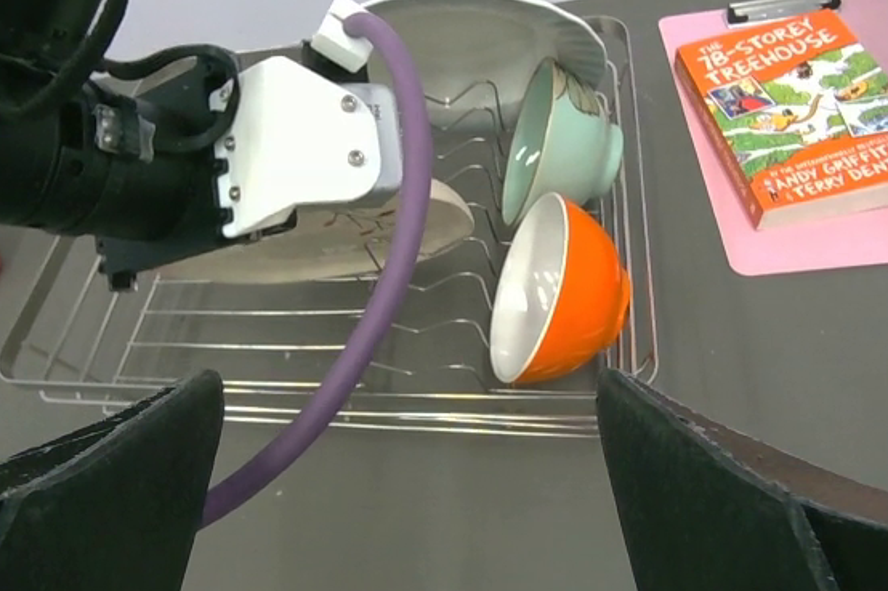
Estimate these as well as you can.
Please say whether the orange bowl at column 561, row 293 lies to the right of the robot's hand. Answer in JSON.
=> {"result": true}
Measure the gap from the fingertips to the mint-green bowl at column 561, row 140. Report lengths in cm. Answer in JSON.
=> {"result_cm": 28.4}
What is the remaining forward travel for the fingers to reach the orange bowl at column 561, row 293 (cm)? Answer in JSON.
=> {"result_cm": 13.0}
